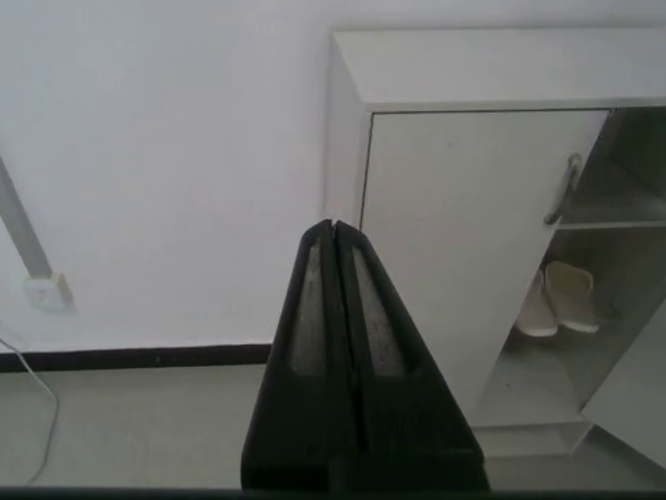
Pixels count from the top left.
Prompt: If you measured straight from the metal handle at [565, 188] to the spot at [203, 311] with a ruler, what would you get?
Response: 0.698 m

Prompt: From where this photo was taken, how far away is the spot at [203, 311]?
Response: 0.933 m

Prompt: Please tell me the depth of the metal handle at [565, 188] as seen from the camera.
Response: 0.501 m

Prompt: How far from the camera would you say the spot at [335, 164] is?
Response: 0.606 m

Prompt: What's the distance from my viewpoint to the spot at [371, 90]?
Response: 0.423 m

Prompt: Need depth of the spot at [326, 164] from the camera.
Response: 0.709 m

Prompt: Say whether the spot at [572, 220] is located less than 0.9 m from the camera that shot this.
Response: yes

